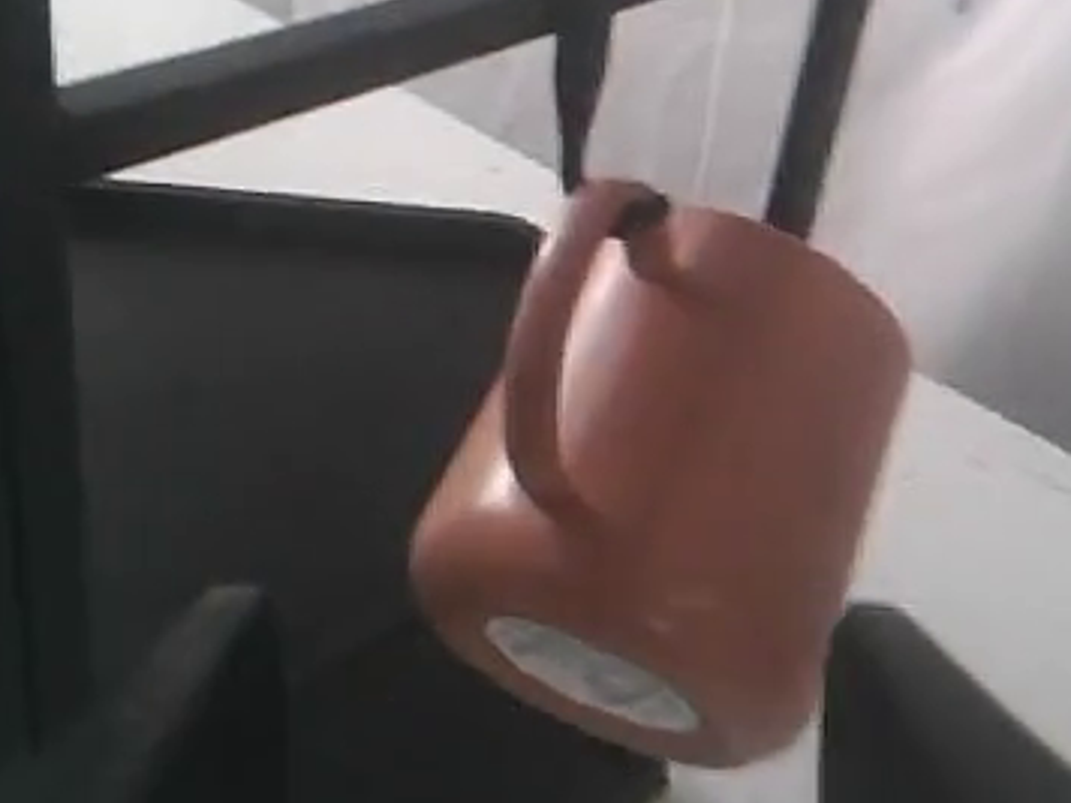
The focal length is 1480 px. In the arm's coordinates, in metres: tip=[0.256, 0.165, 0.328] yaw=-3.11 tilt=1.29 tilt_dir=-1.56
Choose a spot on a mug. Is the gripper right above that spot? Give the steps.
Mug: at (633, 554)
Spot straight below the gripper: below the image
Offset right in the image ≈ 0.029 m
Offset up in the image ≈ 0.121 m
Image right, in the arm's axes = (cos(yaw), sin(yaw)) = (cos(-3.11), sin(-3.11)) = (-1.000, -0.032)
Image up, in the arm's axes = (-sin(yaw), cos(yaw)) = (0.032, -1.000)
Move = offset right × image right + offset up × image up = 0.029 × (-1.000, -0.032) + 0.121 × (0.032, -1.000) = (-0.025, -0.122) m
Target = tip + move = (0.256, 0.165) + (-0.025, -0.122) = (0.231, 0.043) m
Distance to move = √((-0.025)² + (-0.122)²) = 0.125 m
Lined up (within 0.02 m)? 0.125 ≥ 0.02, so no
